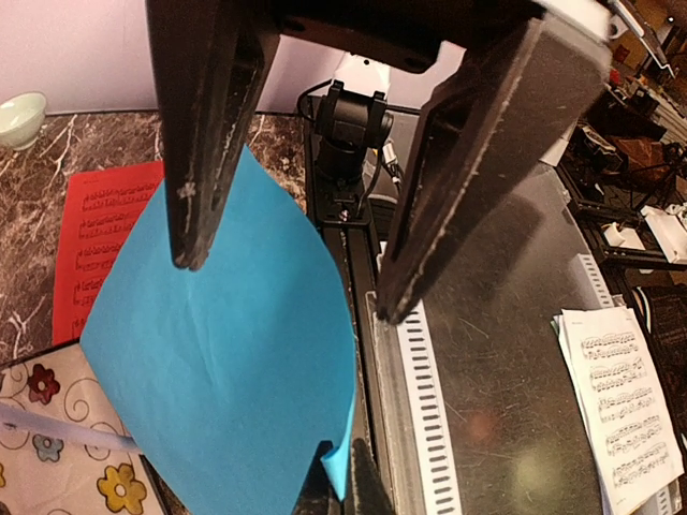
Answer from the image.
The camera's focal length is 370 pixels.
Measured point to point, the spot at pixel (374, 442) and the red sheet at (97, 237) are 15.1 inches apart.
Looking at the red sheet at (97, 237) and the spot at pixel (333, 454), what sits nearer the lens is the spot at pixel (333, 454).
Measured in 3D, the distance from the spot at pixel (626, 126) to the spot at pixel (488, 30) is 142.6 inches.
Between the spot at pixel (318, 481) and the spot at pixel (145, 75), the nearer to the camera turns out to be the spot at pixel (318, 481).
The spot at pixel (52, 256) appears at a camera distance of 13.9 inches.
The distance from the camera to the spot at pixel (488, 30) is 2.8 inches.
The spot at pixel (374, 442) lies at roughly 12.6 inches from the camera.
